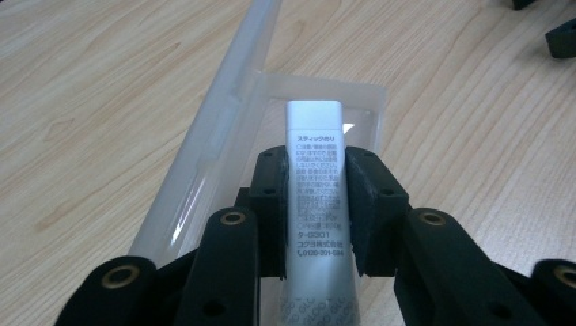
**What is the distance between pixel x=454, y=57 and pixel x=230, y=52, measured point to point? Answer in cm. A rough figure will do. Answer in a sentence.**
Pixel x=454, y=57 and pixel x=230, y=52 sit about 17cm from each other.

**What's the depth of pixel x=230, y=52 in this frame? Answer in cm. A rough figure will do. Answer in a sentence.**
The distance between the lens and pixel x=230, y=52 is 9cm.

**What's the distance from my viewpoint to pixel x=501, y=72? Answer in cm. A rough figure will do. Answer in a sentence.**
Pixel x=501, y=72 appears at a camera distance of 18cm.

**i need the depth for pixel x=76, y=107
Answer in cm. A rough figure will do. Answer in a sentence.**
From where the picture was taken, pixel x=76, y=107 is about 20cm away.

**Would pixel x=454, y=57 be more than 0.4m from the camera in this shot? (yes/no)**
No.

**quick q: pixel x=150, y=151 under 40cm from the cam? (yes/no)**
Yes.

